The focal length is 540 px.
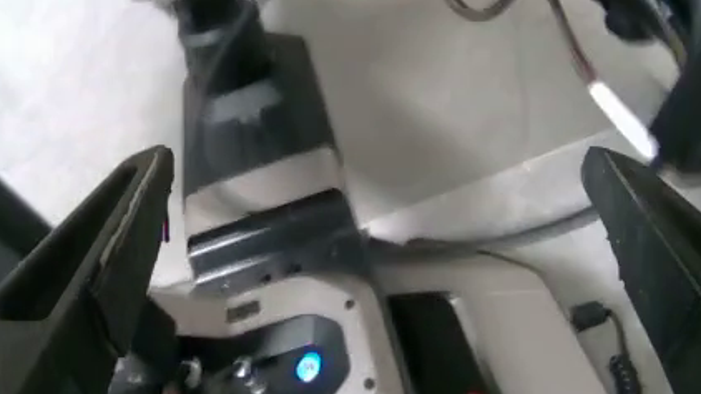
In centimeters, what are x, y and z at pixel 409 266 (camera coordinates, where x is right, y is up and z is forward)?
(7.8, -9.3, 72.7)

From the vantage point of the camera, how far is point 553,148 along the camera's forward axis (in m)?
0.959

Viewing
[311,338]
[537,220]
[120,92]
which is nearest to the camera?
[311,338]

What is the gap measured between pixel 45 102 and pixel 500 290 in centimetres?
59.5

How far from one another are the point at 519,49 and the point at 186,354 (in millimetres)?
633

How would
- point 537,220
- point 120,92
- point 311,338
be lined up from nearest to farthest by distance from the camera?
1. point 311,338
2. point 120,92
3. point 537,220

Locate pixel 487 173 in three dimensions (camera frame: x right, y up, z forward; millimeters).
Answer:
(247, 43, 978)

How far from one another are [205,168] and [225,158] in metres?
0.023

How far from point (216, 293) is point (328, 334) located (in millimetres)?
108

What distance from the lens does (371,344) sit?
0.380 m

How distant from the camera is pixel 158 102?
0.656 metres

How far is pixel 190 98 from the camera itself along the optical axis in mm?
606

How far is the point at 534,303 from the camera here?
65.9cm

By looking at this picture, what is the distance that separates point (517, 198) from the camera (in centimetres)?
94.4

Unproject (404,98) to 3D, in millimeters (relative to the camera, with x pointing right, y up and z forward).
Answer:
(83, 152, 828)

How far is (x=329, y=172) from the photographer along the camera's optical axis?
48.7 centimetres

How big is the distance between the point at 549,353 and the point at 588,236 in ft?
0.955

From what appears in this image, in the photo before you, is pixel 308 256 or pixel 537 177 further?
pixel 537 177

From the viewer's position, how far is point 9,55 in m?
0.566

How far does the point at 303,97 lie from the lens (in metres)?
0.565

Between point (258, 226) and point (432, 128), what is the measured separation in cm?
48.3

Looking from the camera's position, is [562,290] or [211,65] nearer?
[211,65]

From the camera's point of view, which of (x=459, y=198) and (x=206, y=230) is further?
(x=459, y=198)
